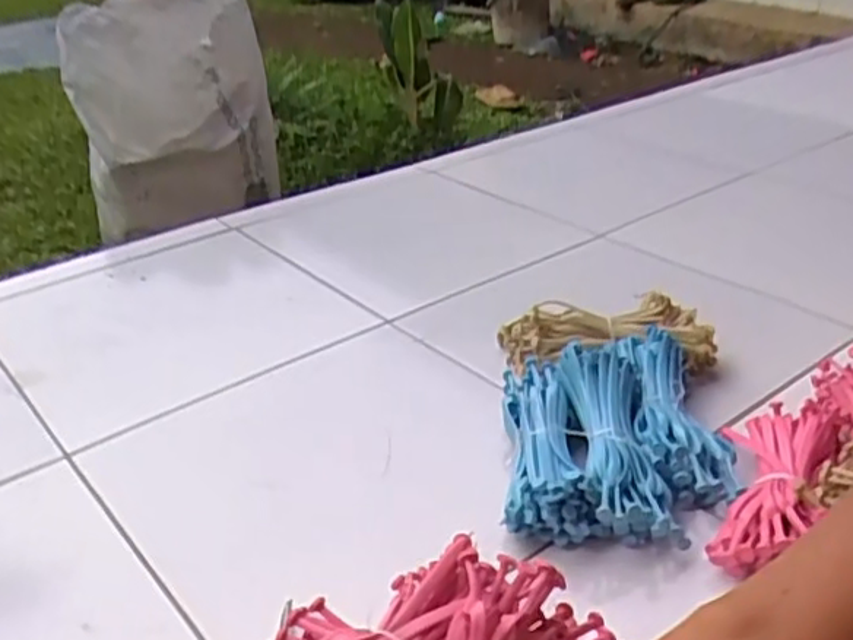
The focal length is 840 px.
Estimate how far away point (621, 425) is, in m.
0.75
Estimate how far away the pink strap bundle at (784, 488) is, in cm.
72.5
